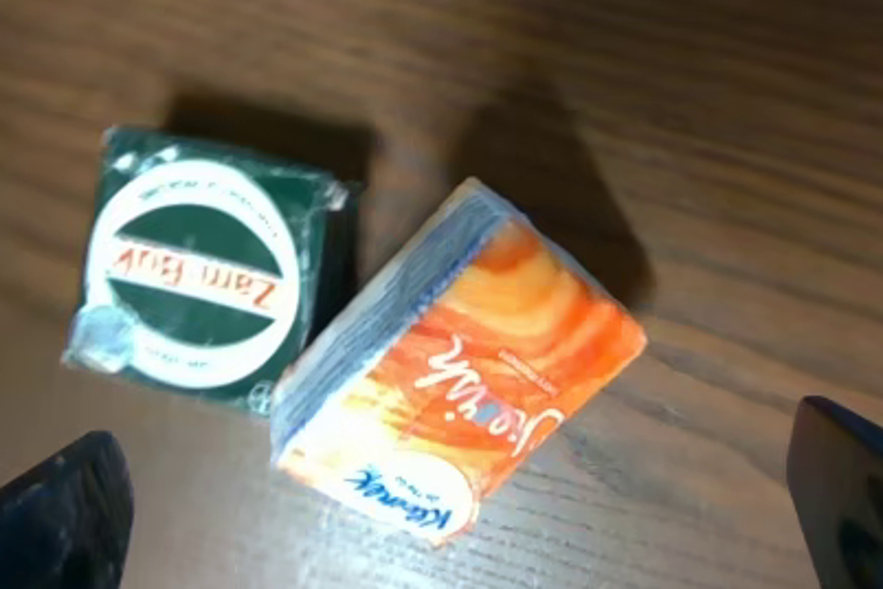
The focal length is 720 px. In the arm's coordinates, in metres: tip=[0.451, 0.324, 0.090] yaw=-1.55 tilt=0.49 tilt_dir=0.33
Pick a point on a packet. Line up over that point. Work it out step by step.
Packet: pixel (482, 335)
Going straight down, the gripper lands at: (482, 396)
Gap right in the picture ≈ 0.000 m
Gap up in the picture ≈ 0.014 m
Picture right, in the arm's axes = (cos(yaw), sin(yaw)) = (cos(-1.55), sin(-1.55)) = (0.021, -1.000)
Picture up, in the arm's axes = (-sin(yaw), cos(yaw)) = (1.000, 0.021)
Move = gap right · picture right + gap up · picture up = 0.000 · (0.021, -1.000) + 0.014 · (1.000, 0.021) = (0.014, 0.000) m
Goal = tip + move = (0.451, 0.324) + (0.014, 0.000) = (0.465, 0.324) m
Length of the move = √(0.014² + 0.000²) = 0.014 m
Lined up before the move (within 0.02 m)? 0.014 < 0.02, so yes
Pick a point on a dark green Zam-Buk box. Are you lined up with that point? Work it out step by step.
Dark green Zam-Buk box: pixel (214, 220)
Going straight down, the gripper lands at: (482, 396)
Gap right in the picture ≈ -0.067 m
Gap up in the picture ≈ 0.037 m
Picture right, in the arm's axes = (cos(yaw), sin(yaw)) = (cos(-1.55), sin(-1.55)) = (0.021, -1.000)
Picture up, in the arm's axes = (-sin(yaw), cos(yaw)) = (1.000, 0.021)
Move = gap right · picture right + gap up · picture up = -0.067 · (0.021, -1.000) + 0.037 · (1.000, 0.021) = (0.036, 0.068) m
Goal = tip + move = (0.451, 0.324) + (0.036, 0.068) = (0.487, 0.392) m
Length of the move = √(0.036² + 0.068²) = 0.077 m
Lined up (within 0.02 m)? 0.077 ≥ 0.02, so no
